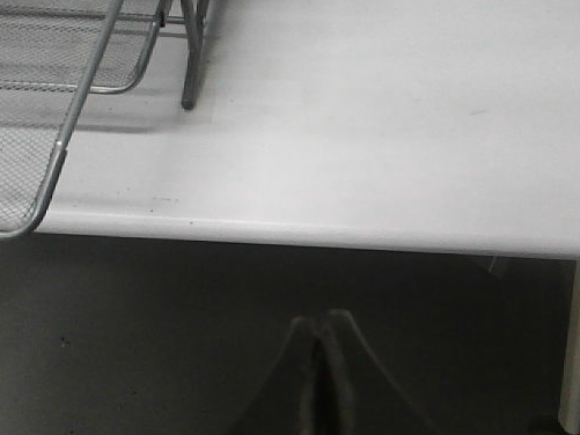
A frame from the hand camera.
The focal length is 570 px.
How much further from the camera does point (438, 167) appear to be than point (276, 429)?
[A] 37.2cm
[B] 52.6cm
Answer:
A
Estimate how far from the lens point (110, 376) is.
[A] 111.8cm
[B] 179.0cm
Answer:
A
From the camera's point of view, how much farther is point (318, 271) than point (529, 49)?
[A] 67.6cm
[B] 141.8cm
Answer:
A
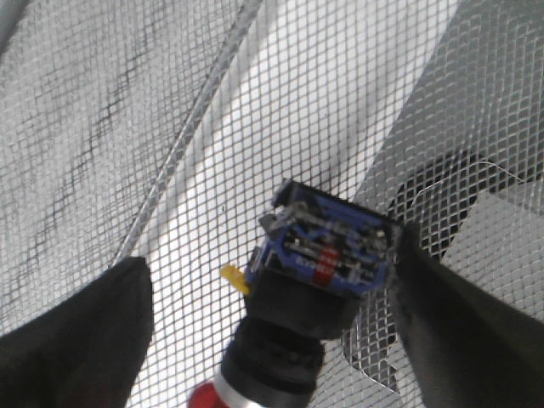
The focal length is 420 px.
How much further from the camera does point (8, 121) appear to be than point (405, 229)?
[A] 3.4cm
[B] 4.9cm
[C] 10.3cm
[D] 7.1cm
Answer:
C
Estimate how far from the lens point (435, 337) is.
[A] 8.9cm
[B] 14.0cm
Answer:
A
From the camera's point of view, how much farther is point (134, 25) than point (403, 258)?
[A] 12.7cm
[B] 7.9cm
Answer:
A
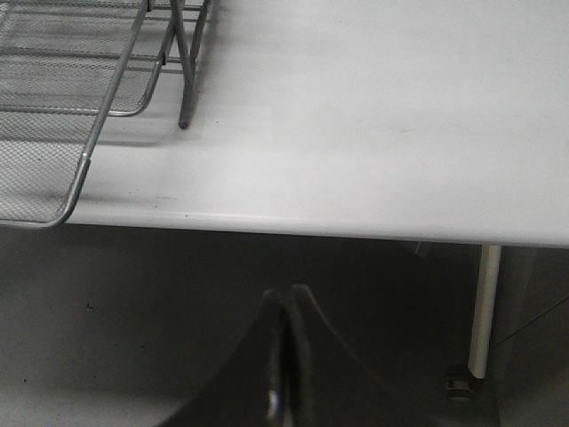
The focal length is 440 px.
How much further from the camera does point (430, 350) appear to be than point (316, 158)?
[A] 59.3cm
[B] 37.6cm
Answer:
A
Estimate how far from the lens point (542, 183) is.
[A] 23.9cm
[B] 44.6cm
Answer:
B
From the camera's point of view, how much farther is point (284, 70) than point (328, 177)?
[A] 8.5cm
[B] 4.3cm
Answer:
A
